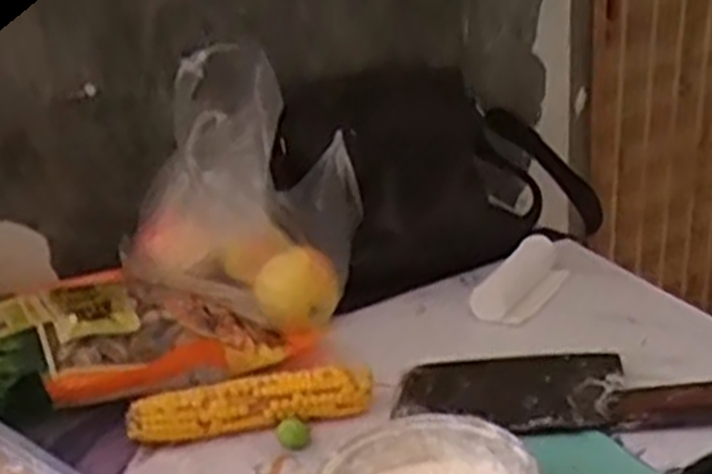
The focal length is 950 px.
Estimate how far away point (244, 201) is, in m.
0.812
